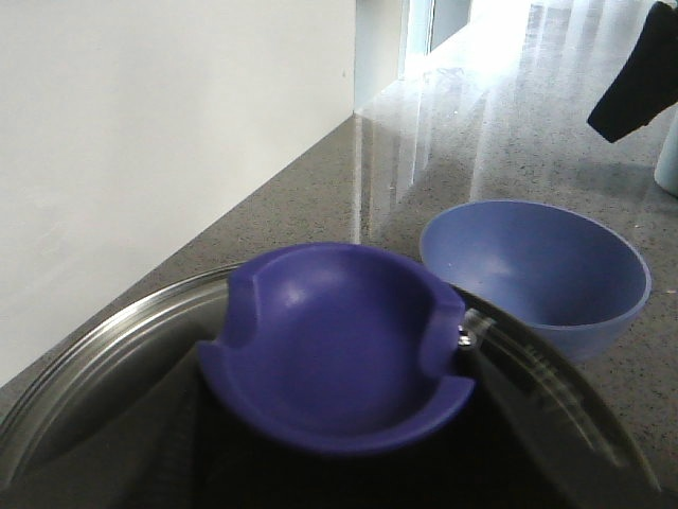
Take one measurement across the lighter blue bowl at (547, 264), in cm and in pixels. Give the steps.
Actual size: about 15.1 cm
Opposite edges: (452, 208), (633, 320)
Size in the image = sqrt((633 - 452)^2 + (320 - 208)^2) = 213 px
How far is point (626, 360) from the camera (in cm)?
37.0
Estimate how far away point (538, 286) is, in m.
0.423
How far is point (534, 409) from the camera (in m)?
0.088
